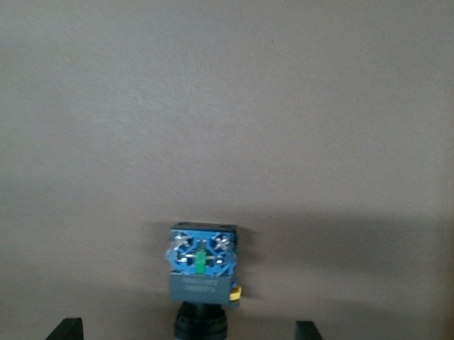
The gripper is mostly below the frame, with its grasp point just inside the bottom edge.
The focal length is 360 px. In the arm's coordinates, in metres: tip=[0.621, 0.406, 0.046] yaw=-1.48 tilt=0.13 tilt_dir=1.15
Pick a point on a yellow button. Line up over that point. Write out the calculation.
Yellow button: pixel (199, 294)
Where the gripper would land: (201, 307)
Offset right in the image ≈ 0.000 m
Offset up in the image ≈ 0.009 m
Image right, in the arm's axes = (cos(yaw), sin(yaw)) = (cos(-1.48), sin(-1.48)) = (0.091, -0.996)
Image up, in the arm's axes = (-sin(yaw), cos(yaw)) = (0.996, 0.091)
Move = offset right · image right + offset up · image up = 0.000 · (0.091, -0.996) + 0.009 · (0.996, 0.091) = (0.009, 0.001) m
New position = tip + move = (0.621, 0.406) + (0.009, 0.001) = (0.630, 0.407) m
Distance to move = √(0.009² + 0.001²) = 0.009 m
Already lined up (within 0.02 m)? 0.009 < 0.02, so yes
